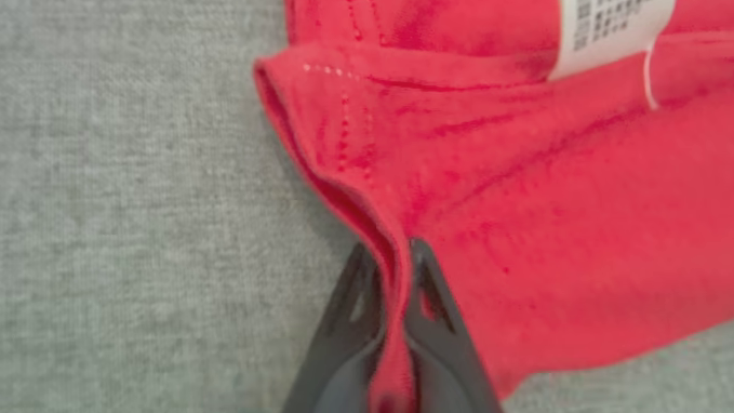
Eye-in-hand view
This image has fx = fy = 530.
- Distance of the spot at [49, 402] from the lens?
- Around 8.1 centimeters
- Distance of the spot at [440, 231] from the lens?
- Around 9.9 centimeters
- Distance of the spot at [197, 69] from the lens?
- Around 10.4 centimeters
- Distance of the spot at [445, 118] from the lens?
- Around 10.4 centimeters
